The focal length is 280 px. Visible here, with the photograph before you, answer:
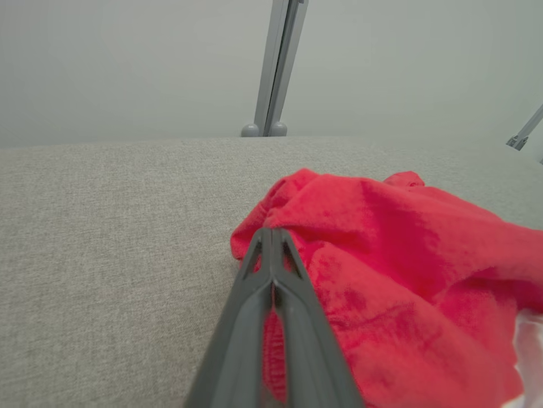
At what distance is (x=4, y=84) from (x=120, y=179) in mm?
351

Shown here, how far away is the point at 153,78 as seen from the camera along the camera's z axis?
459 millimetres

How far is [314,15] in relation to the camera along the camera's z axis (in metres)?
0.487

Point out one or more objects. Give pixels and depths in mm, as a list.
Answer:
- garment (425, 266): 124 mm

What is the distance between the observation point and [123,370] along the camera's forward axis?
0.401ft

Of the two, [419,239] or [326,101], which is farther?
[326,101]

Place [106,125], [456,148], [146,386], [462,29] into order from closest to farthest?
[146,386] → [456,148] → [106,125] → [462,29]

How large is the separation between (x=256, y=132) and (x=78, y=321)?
52.0 cm

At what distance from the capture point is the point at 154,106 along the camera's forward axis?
49.3cm

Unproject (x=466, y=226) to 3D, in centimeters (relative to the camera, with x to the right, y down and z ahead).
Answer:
(9.0, 1.0, 12.5)

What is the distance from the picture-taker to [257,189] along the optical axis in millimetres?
234

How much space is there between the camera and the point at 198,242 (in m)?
0.181

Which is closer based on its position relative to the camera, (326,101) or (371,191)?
(371,191)

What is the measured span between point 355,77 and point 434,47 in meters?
0.198

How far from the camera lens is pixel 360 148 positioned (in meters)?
0.341

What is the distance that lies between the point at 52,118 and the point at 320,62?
491mm

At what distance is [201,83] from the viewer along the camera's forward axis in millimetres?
495

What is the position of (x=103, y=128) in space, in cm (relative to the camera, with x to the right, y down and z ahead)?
(-29.4, -13.1, 48.6)
